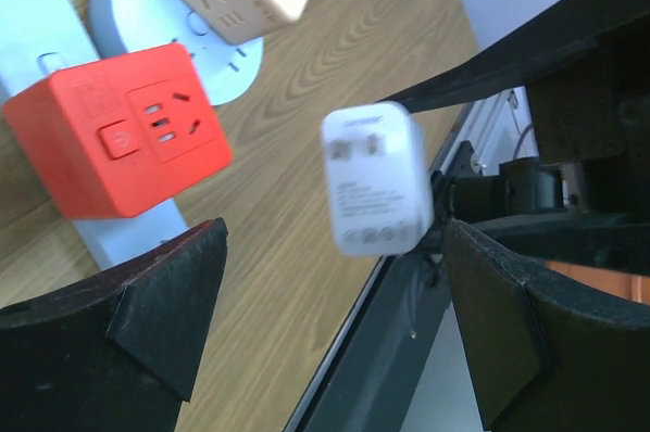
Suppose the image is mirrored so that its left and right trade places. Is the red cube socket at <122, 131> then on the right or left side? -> right
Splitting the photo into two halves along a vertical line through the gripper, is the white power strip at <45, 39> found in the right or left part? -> left
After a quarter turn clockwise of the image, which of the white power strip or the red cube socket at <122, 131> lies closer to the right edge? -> the white power strip
